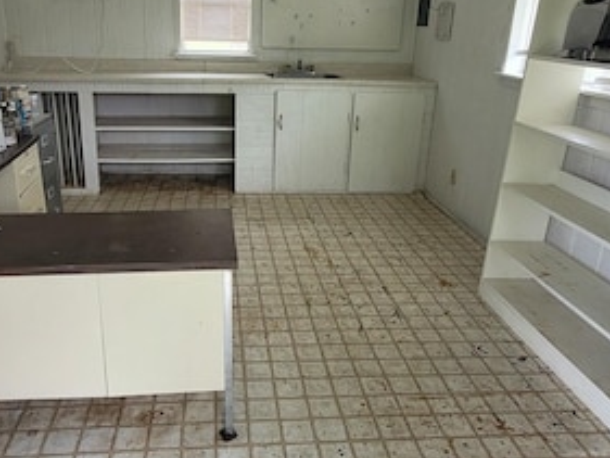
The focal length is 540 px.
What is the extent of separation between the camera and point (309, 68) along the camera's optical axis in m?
4.80

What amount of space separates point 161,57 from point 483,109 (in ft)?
9.05

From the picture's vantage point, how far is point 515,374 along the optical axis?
2.48 m

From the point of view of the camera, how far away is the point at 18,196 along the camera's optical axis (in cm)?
261

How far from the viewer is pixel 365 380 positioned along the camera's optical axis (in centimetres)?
236

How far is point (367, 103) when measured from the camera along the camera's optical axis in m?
4.49

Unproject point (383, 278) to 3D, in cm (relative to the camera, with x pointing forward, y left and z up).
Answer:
(326, -45, -28)

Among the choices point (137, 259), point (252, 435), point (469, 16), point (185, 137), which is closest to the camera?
point (137, 259)

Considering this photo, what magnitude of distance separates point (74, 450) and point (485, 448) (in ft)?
4.79

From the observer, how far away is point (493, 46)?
3662 mm

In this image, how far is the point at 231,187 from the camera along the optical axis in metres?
4.79

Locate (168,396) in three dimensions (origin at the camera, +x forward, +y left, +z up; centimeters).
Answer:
(221, 56, -67)

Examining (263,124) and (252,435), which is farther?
(263,124)

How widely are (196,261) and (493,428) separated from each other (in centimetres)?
131

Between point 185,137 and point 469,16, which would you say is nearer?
point 469,16

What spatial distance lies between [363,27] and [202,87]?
165cm

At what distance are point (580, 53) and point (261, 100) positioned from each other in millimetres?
2513

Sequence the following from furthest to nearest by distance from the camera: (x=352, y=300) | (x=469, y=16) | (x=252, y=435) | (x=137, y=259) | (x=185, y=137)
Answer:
1. (x=185, y=137)
2. (x=469, y=16)
3. (x=352, y=300)
4. (x=252, y=435)
5. (x=137, y=259)

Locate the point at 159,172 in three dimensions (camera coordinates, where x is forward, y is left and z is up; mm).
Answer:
(5062, 1413, 552)

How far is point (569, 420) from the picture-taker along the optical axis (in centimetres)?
224

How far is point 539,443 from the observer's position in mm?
2098

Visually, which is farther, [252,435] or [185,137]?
[185,137]

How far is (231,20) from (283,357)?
11.0 ft
